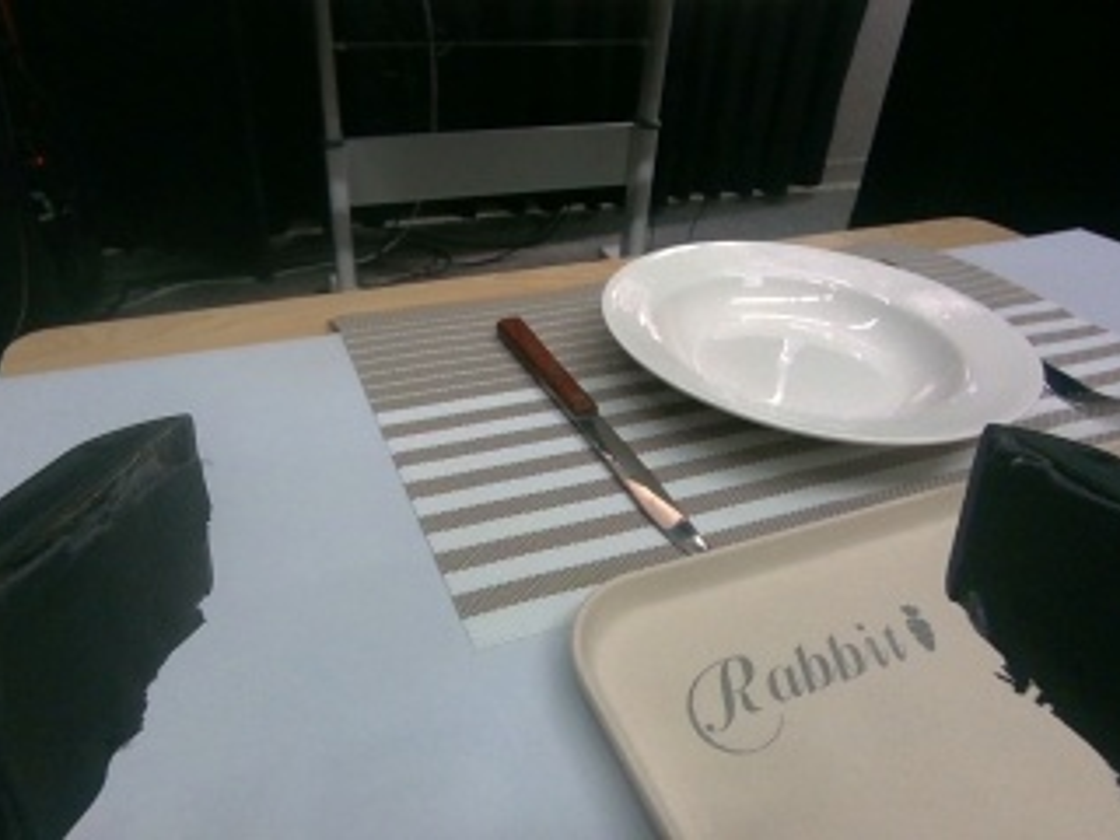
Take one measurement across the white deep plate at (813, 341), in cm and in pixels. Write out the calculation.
Physical span ≈ 20.7 cm
Opposite edges: (602, 299), (1042, 387)
Span in the image = √((1042 − 602)² + (387 − 299)²) = 449 px
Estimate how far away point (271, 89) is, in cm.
201.8
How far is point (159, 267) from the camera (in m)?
1.95
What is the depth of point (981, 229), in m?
0.67
